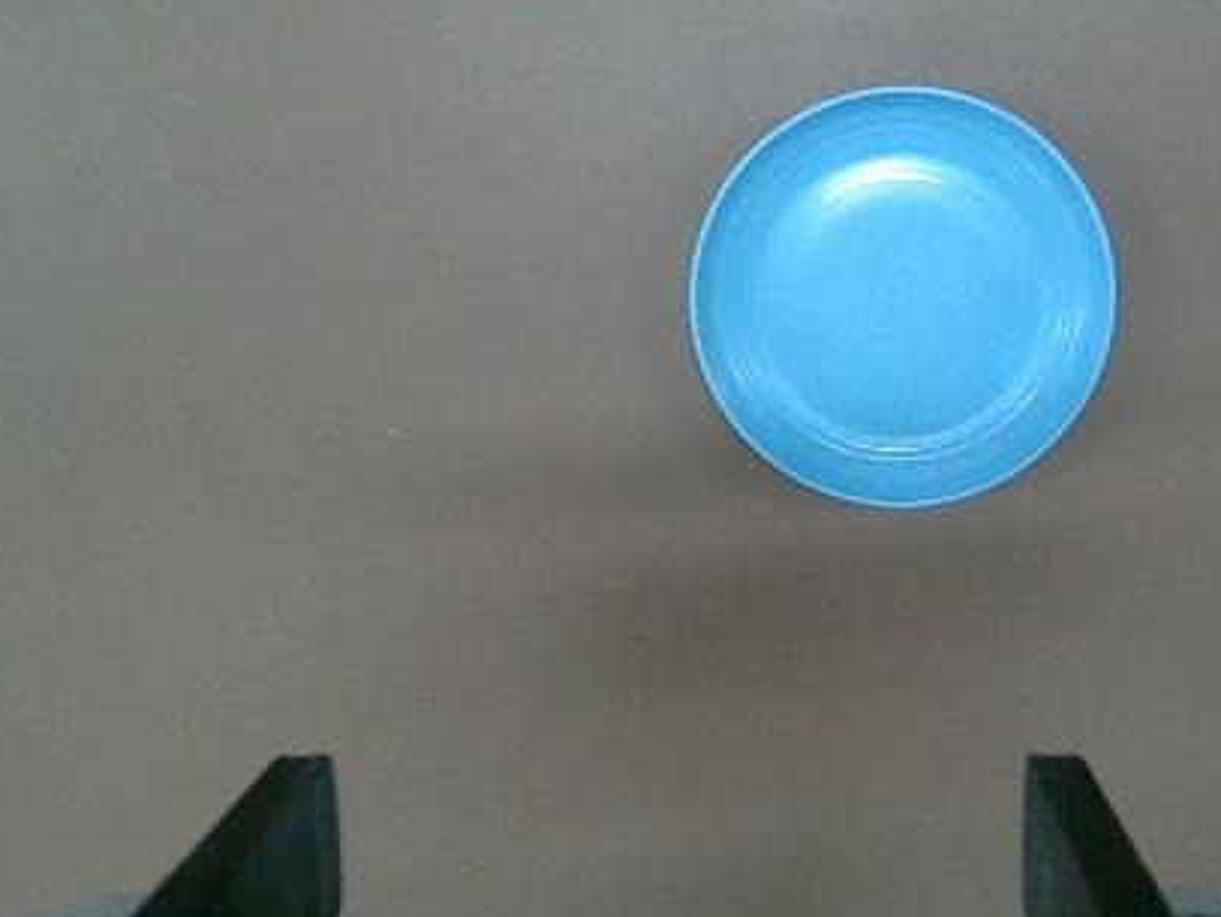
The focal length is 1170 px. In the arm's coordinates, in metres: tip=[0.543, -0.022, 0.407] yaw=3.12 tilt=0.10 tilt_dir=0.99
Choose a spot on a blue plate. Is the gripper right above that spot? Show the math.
Blue plate: pixel (906, 269)
Going straight down, the gripper lands at: (780, 326)
Offset right in the picture ≈ 0.060 m
Offset up in the picture ≈ 0.026 m
Picture right, in the arm's axes = (cos(yaw), sin(yaw)) = (cos(3.12), sin(3.12)) = (-1.000, 0.022)
Picture up, in the arm's axes = (-sin(yaw), cos(yaw)) = (-0.022, -1.000)
Move = offset right × picture right + offset up × picture up = 0.060 × (-1.000, 0.022) + 0.026 × (-0.022, -1.000) = (-0.061, -0.025) m
New position = tip + move = (0.543, -0.022) + (-0.061, -0.025) = (0.482, -0.047) m
Distance to move = √((-0.061)² + (-0.025)²) = 0.066 m
Lined up (within 0.02 m)? 0.066 ≥ 0.02, so no
